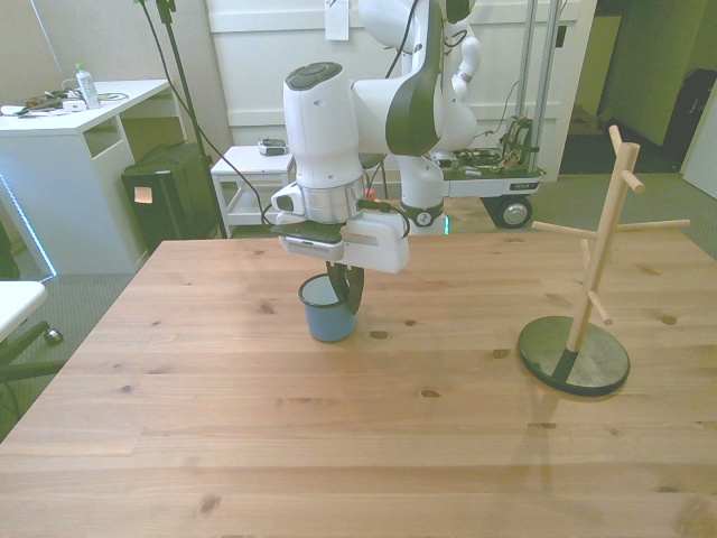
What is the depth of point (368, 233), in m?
0.57
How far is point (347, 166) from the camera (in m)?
0.53
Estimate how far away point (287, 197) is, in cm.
58.3
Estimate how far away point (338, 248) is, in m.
0.61
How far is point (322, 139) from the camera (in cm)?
50.0
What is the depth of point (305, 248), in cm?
64.1
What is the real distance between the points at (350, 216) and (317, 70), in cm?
17.7
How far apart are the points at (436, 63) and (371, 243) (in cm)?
24.9
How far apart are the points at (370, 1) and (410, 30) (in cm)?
8.3
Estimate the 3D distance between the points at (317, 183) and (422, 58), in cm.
22.0
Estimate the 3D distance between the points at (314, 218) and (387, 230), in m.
0.10
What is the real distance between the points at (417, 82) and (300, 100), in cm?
15.0
